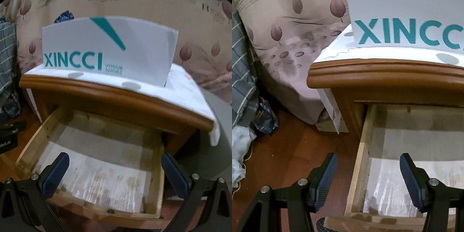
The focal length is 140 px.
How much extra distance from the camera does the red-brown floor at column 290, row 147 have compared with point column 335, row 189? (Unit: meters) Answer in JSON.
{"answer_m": 0.204}
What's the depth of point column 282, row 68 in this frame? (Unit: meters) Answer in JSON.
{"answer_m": 0.559}
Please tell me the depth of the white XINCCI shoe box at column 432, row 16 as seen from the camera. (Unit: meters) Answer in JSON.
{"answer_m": 0.110}
